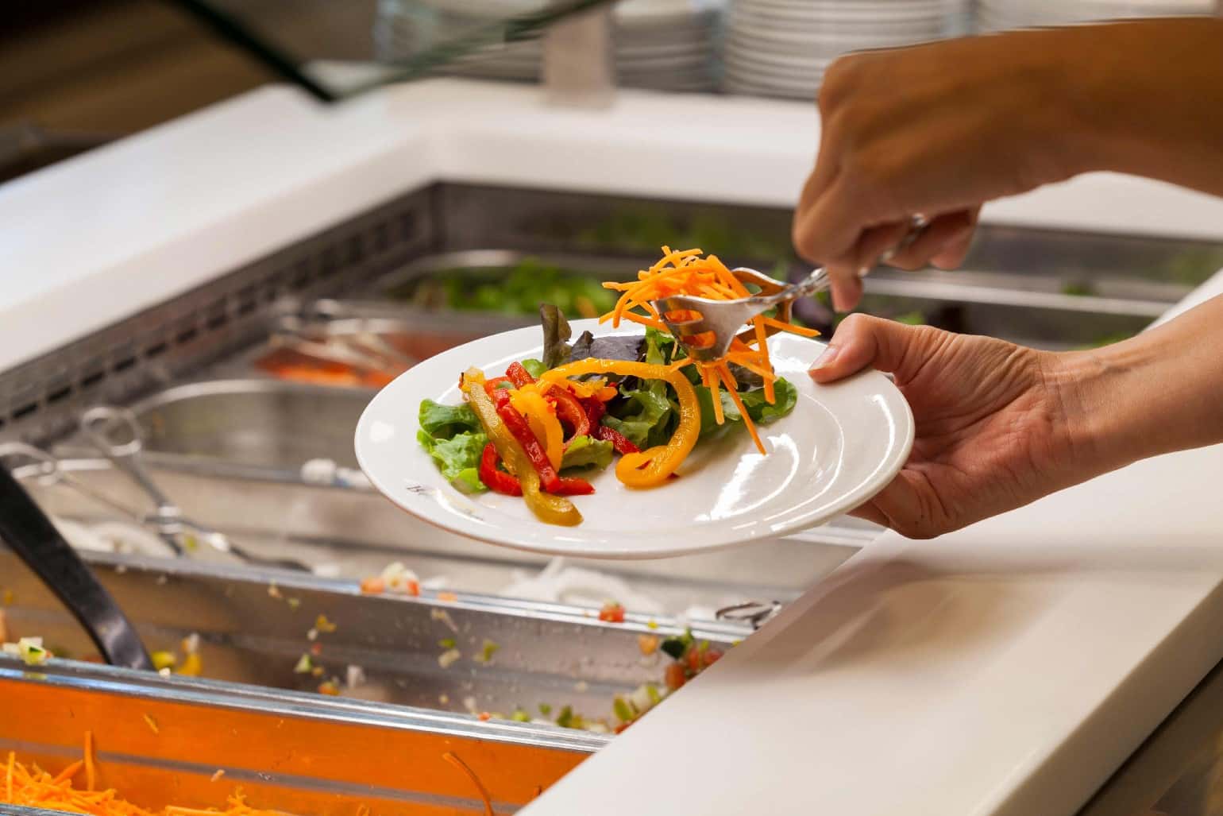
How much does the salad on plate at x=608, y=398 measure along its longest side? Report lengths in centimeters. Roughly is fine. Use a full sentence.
Physically, the salad on plate at x=608, y=398 is about 18 centimetres in length.

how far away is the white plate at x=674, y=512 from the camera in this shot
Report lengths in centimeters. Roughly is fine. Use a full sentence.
From the lens, the white plate at x=674, y=512 is about 96 centimetres away.

